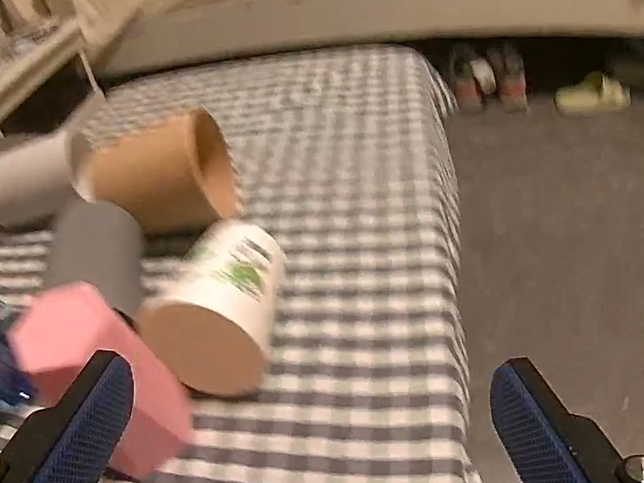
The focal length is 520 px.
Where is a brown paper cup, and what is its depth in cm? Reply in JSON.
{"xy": [171, 175], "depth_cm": 33.1}
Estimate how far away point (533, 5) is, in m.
1.150
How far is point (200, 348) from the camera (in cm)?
25.0
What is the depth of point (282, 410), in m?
0.259
